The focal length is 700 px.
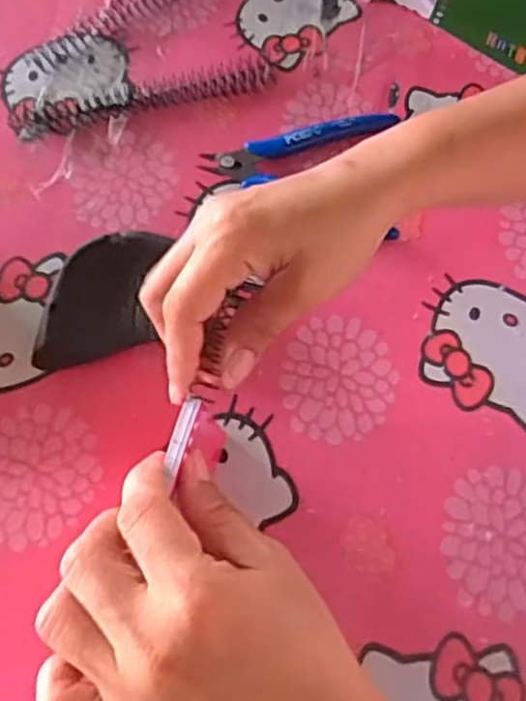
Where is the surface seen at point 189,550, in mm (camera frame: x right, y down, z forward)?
(-24, 66, 258)

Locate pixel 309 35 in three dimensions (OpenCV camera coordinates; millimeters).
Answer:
(31, -214, 446)

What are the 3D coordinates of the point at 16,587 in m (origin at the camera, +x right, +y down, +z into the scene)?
(-0.113, 0.107, 0.365)

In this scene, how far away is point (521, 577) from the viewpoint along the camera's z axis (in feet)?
1.156

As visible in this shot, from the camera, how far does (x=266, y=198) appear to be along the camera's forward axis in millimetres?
282

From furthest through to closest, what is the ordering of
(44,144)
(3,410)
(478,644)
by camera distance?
(44,144) > (3,410) > (478,644)

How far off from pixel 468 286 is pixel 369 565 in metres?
0.157

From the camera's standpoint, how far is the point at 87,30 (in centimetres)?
44.7

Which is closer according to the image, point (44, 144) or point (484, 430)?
point (484, 430)

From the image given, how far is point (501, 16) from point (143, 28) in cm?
24.5

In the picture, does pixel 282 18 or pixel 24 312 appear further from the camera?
pixel 282 18

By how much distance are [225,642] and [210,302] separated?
4.69 inches

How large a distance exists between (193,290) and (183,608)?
111mm

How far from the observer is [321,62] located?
1.442 ft

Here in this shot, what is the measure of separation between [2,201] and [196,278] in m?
0.203

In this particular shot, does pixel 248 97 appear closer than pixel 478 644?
No

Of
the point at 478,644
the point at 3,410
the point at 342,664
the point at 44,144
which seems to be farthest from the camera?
the point at 44,144

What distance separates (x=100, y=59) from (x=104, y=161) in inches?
3.10

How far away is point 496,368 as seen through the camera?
1.246ft

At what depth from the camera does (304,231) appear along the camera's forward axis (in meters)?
0.279

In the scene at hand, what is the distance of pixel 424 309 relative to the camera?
1.277 feet

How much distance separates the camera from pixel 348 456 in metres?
0.372

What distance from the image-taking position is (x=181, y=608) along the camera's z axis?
0.812 ft
